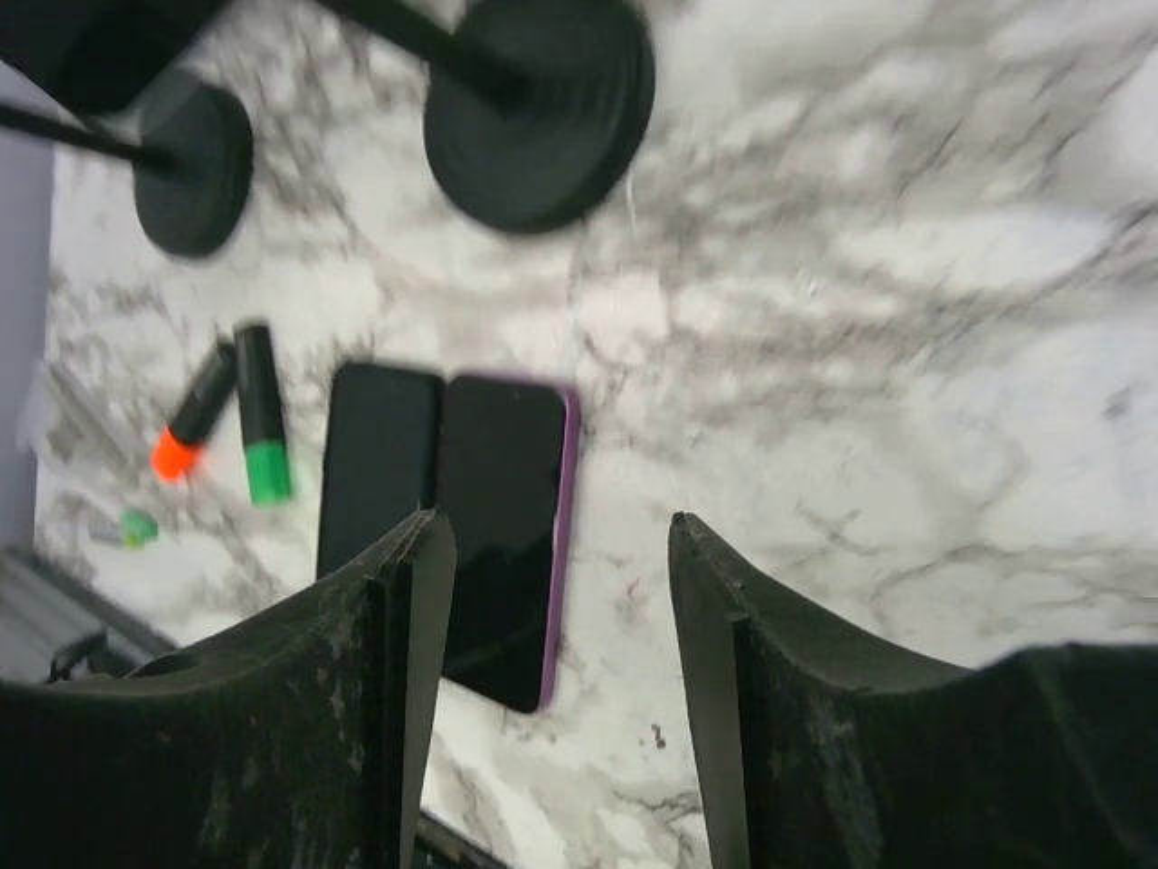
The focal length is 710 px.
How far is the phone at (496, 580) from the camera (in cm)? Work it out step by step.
True span: about 14.1 cm
Edge pixels: (486, 695), (514, 383)
Span in pixels = sqrt((514 - 486)^2 + (695 - 383)^2) = 313 px
Depth = focal length * true span / span in pixels = 710 * 14.1 / 313 = 32.0 cm
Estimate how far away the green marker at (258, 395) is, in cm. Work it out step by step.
True span: about 10.3 cm
Edge pixels: (250, 325), (272, 503)
Span in pixels = sqrt((272 - 250)^2 + (503 - 325)^2) = 179 px
Depth = focal length * true span / span in pixels = 710 * 10.3 / 179 = 40.9 cm
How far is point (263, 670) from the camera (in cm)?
7.0
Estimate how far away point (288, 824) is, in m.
0.07
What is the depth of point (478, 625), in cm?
32.1
